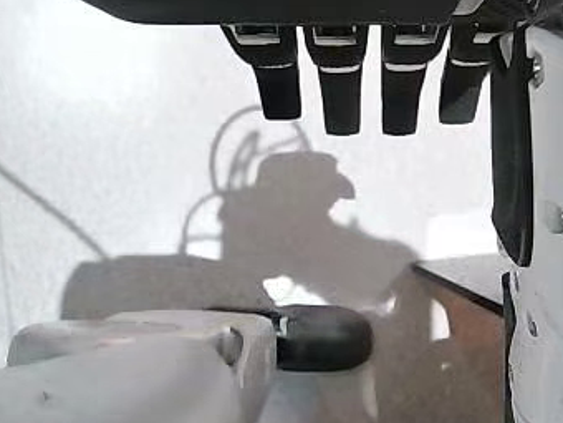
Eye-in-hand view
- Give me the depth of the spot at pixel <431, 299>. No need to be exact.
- 56 cm.
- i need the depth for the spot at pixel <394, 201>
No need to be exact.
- 57 cm.
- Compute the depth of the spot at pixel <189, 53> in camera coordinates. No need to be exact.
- 59 cm.
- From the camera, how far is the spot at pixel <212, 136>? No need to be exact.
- 58 cm.
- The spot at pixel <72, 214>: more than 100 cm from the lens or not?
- No.
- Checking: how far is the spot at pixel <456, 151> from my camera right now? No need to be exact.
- 58 cm.
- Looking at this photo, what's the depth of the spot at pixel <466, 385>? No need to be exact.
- 56 cm.
